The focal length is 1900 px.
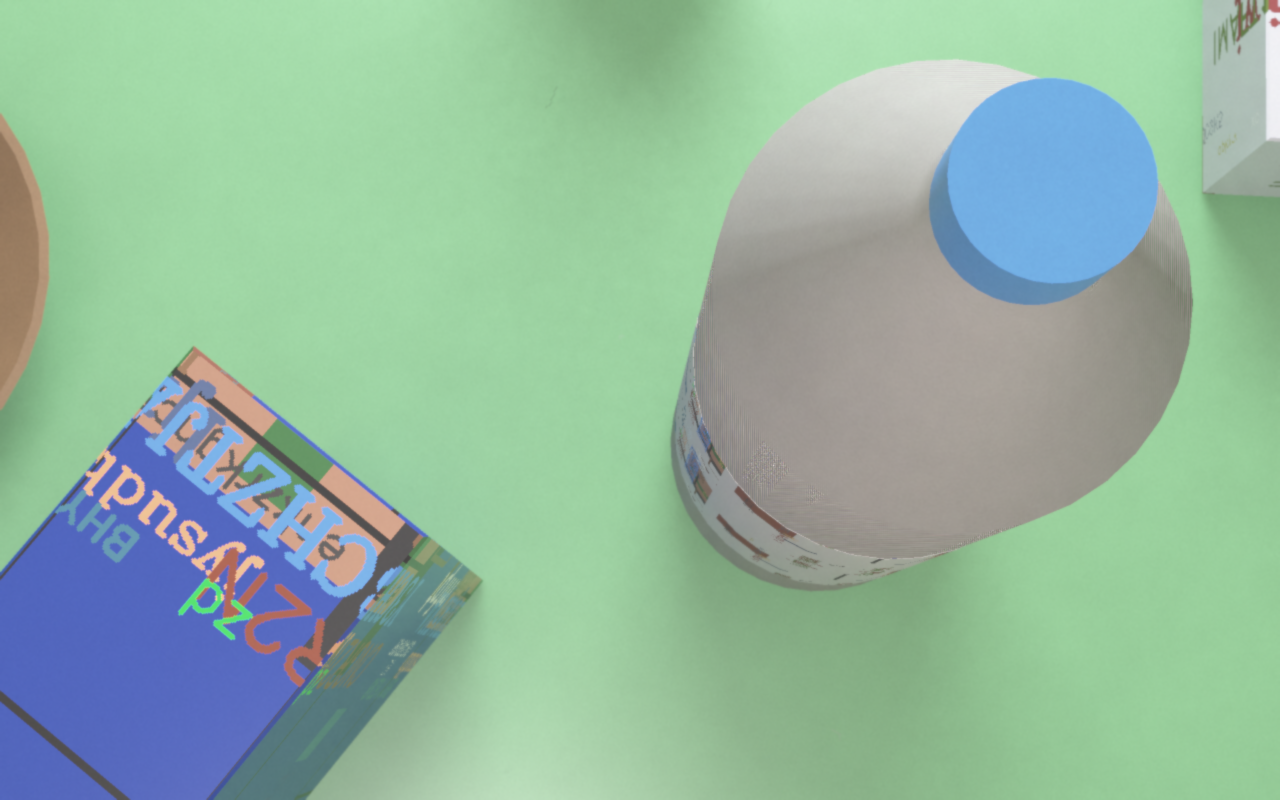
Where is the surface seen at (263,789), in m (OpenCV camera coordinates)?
(-0.089, 0.092, 0.449)

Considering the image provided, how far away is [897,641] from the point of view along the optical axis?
57.0 cm

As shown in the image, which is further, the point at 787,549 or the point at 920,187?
the point at 787,549

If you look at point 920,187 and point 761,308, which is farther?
point 761,308

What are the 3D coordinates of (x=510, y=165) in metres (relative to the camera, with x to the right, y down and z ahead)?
(-0.040, -0.073, 0.589)

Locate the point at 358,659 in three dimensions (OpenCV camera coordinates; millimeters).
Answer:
(-64, 59, 435)

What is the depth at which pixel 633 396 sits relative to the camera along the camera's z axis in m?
0.579

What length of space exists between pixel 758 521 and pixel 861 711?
0.479 feet

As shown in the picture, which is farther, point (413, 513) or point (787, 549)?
point (413, 513)

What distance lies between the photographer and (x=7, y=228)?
567 mm

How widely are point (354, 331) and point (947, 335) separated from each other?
1.025ft

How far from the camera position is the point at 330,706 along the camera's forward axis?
45.1 centimetres

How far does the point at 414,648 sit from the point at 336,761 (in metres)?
0.055

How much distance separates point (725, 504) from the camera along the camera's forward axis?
0.466 m

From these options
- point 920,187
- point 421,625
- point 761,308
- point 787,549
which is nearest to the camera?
point 920,187

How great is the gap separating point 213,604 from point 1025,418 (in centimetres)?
17.3

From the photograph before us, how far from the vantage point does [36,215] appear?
561 millimetres

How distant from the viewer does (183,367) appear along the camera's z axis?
39.7 centimetres

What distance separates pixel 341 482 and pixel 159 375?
0.665 feet

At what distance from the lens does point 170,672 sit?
388 mm

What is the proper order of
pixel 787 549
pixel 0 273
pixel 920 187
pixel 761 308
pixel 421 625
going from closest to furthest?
pixel 920 187
pixel 761 308
pixel 787 549
pixel 421 625
pixel 0 273

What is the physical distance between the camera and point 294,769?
18.79 inches

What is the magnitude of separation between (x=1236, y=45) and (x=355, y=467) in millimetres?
291
